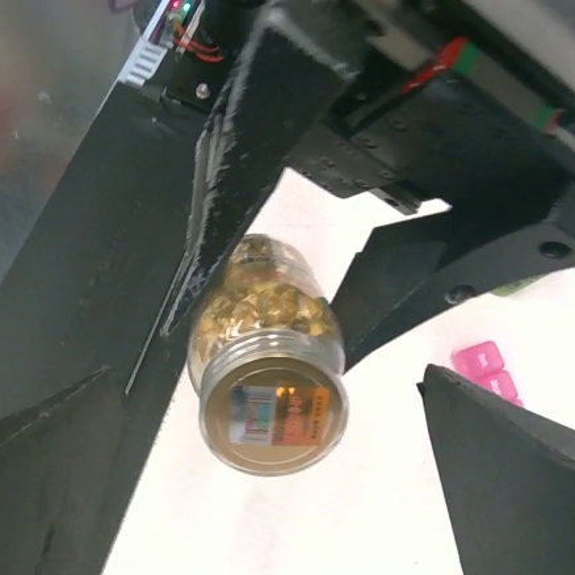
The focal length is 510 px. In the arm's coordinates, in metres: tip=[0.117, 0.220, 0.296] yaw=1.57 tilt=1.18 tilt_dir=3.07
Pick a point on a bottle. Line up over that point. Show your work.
Bottle: pixel (265, 347)
Where the gripper would land: (272, 382)
Gap right in the picture ~ -0.004 m
Gap up in the picture ~ 0.006 m
Picture right, in the arm's axes = (cos(yaw), sin(yaw)) = (cos(1.57), sin(1.57)) = (0.001, 1.000)
Picture up, in the arm's axes = (-sin(yaw), cos(yaw)) = (-1.000, 0.001)
Move = gap right * picture right + gap up * picture up = -0.004 * (0.001, 1.000) + 0.006 * (-1.000, 0.001) = (-0.006, -0.004) m
Target = tip + move = (0.117, 0.220) + (-0.006, -0.004) = (0.111, 0.216) m
Length of the move = sqrt((-0.006)**2 + (-0.004)**2) = 0.007 m
Lined up to begin with (within 0.02 m)? 0.007 < 0.02, so yes
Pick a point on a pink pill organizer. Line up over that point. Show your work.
Pink pill organizer: pixel (481, 364)
Where the gripper would land: (272, 382)
Gap right in the picture ~ 0.234 m
Gap up in the picture ~ 0.071 m
Picture right, in the arm's axes = (cos(yaw), sin(yaw)) = (cos(1.57), sin(1.57)) = (0.001, 1.000)
Picture up, in the arm's axes = (-sin(yaw), cos(yaw)) = (-1.000, 0.001)
Move = gap right * picture right + gap up * picture up = 0.234 * (0.001, 1.000) + 0.071 * (-1.000, 0.001) = (-0.071, 0.234) m
Target = tip + move = (0.117, 0.220) + (-0.071, 0.234) = (0.046, 0.454) m
Length of the move = sqrt((-0.071)**2 + 0.234**2) = 0.245 m
Lined up to begin with (within 0.02 m)? 0.245 >= 0.02, so no
